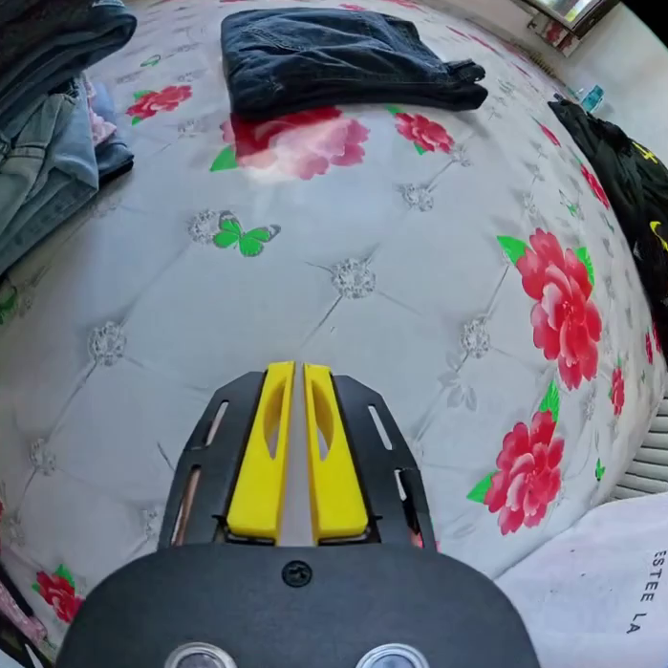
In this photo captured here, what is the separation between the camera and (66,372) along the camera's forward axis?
14.2 cm

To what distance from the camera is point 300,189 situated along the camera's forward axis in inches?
8.59

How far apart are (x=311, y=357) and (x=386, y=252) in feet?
0.36

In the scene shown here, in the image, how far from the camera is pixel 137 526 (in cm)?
13.3

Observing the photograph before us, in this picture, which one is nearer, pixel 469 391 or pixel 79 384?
pixel 79 384

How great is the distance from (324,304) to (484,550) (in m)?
0.28

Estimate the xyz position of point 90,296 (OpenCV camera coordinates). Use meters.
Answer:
(-0.192, -0.036, 0.159)

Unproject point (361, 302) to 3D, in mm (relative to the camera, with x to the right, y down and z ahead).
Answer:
(21, -24, 207)

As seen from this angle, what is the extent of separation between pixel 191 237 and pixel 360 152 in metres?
0.18

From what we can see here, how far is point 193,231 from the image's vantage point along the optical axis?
0.19m

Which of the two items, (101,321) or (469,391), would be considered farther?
(469,391)

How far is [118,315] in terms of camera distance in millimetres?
162

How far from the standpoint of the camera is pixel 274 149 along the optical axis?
0.734ft

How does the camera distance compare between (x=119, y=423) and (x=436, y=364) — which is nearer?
(x=119, y=423)

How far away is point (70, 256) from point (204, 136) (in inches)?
6.78

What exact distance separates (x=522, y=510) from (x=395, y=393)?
20.7 centimetres

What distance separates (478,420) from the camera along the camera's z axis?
211 mm

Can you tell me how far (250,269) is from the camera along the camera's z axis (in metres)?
0.19

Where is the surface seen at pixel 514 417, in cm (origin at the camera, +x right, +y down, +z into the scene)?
(17.7, 7.4, 22.1)

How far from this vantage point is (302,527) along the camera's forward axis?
0.16m

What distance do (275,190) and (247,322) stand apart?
0.393 ft
